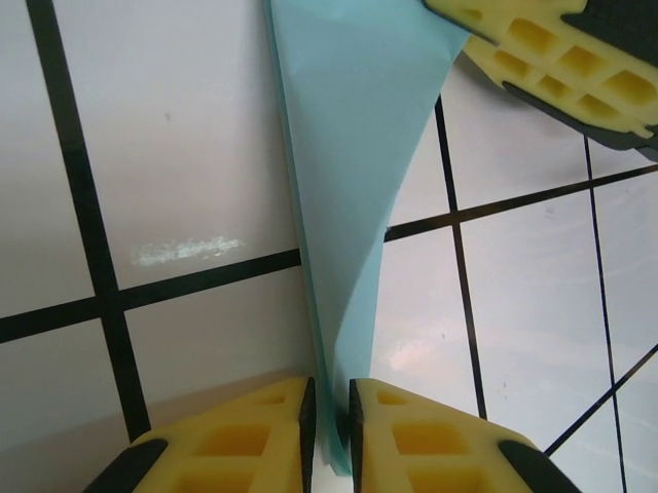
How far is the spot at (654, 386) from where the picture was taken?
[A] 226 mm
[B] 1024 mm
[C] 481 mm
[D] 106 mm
[A]
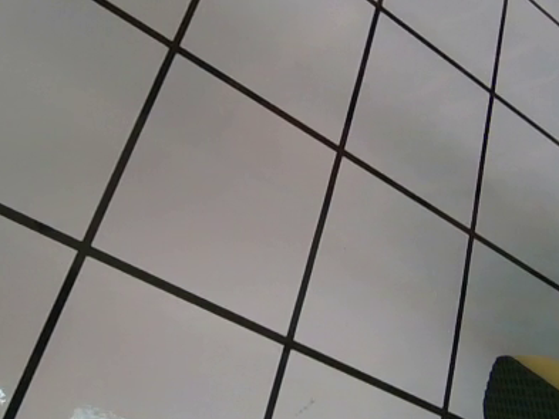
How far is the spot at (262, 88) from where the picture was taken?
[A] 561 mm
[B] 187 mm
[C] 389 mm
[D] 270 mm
[D]
